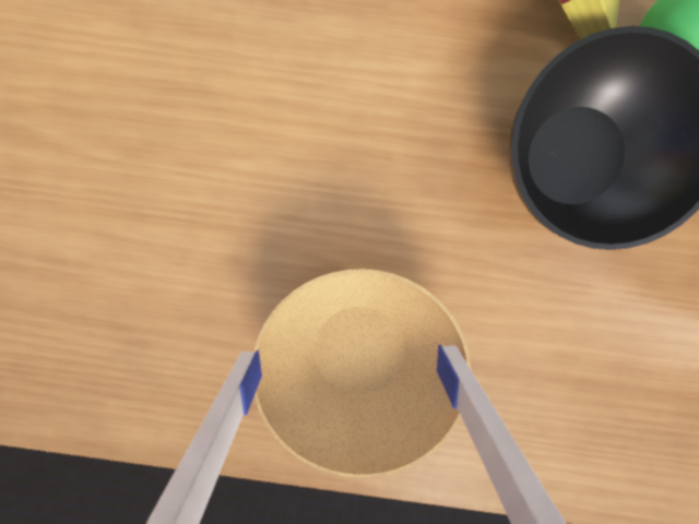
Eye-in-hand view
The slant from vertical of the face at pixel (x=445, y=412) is 23 deg.
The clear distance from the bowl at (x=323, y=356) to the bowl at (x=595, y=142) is 6.6 cm.
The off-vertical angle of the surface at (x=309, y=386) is 50 deg.
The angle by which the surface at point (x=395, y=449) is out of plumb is 26 deg.
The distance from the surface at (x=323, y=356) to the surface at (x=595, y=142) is 21.3 cm.
